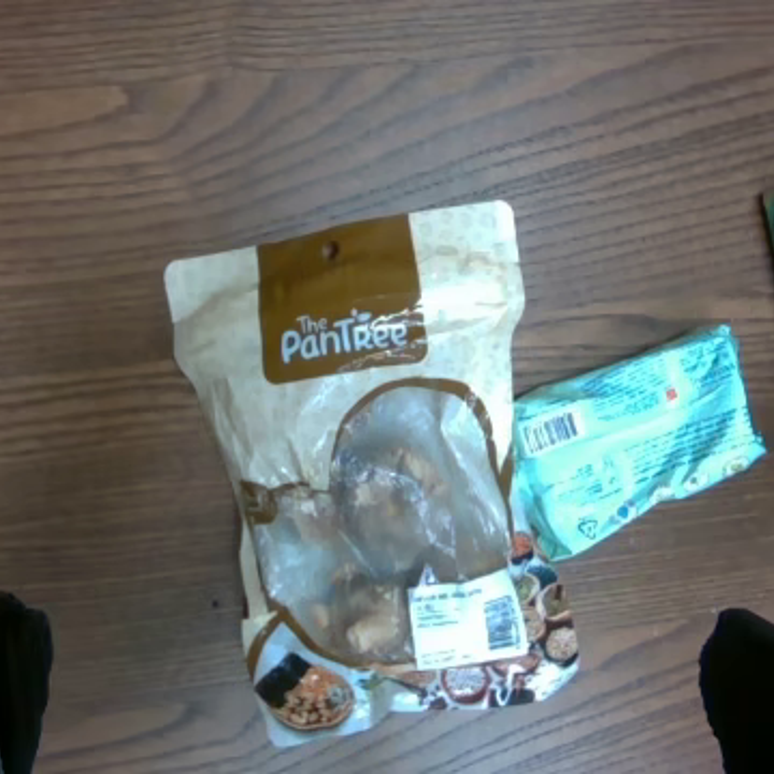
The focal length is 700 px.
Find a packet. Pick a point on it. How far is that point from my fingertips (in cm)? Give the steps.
Where the fingertips would meet: pixel (366, 635), depth ≈ 9.5 cm
Packet: pixel (342, 325), depth ≈ 29.0 cm
Forward = object depth - fingertip depth = 29.0 - 9.5 = 19.5 cm
Right of the fingertips ≈ -1.2 cm
Down from the fingertips ≈ -6.0 cm
Distance = √(forward² + right² + down²) = √(19.5² + (-1.2)² + (-6.0)²) = 20.4 cm
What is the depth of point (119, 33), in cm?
30.6
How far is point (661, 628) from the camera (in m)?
0.354
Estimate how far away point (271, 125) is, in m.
0.315
